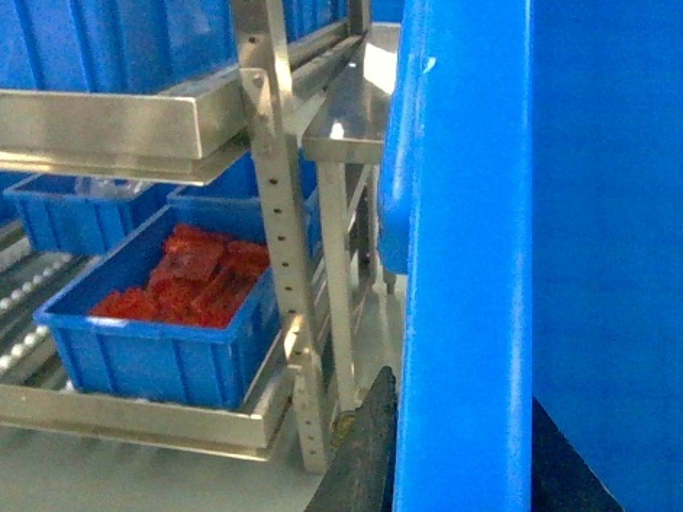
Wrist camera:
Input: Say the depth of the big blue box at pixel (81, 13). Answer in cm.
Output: Depth: 66.5cm.
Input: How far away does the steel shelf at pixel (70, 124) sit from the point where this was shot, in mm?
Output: Roughly 718mm.
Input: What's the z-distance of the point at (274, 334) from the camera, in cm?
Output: That's 114.5cm.
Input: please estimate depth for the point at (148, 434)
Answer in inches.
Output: Somewhere near 42.3in.
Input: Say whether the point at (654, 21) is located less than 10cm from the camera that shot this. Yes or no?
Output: No.
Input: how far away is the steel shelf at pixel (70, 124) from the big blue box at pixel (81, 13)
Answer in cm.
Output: Approximately 12.7cm.
